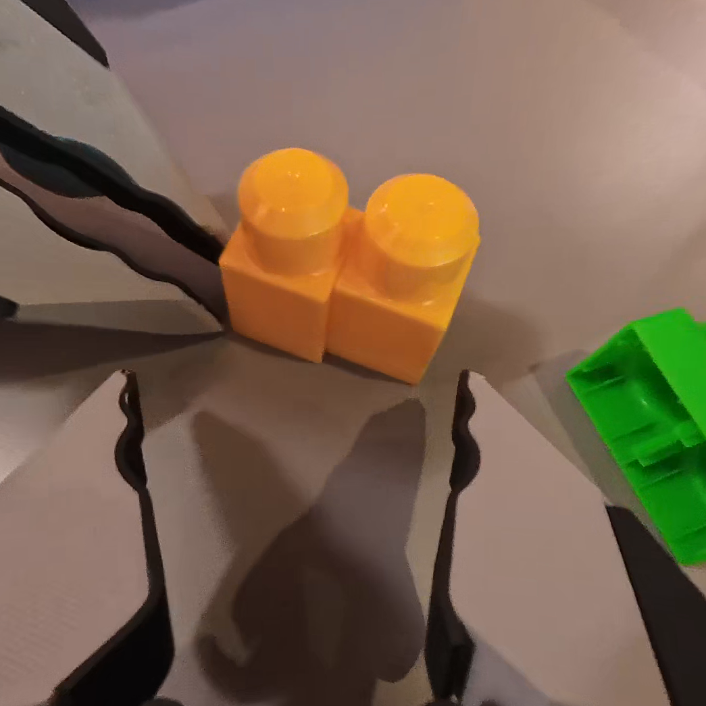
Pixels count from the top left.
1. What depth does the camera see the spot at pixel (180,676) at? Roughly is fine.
0.13 metres
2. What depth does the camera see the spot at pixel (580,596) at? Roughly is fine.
0.07 metres
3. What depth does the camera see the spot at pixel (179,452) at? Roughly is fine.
0.16 metres
